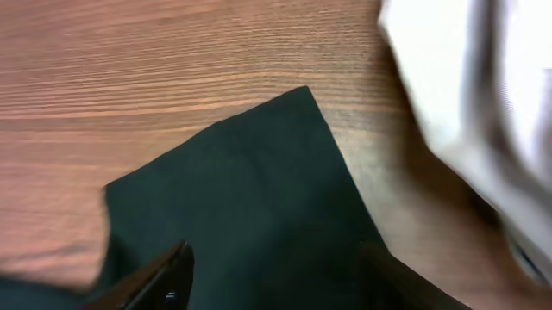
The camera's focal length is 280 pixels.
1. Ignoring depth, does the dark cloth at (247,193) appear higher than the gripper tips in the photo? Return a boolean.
true
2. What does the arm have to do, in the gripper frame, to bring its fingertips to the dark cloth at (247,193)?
1.6cm to the left, 2.4cm down and 7.7cm forward
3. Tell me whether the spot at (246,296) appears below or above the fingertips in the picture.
below
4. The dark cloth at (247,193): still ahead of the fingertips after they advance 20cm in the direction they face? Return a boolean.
false
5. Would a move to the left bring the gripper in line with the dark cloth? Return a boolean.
true
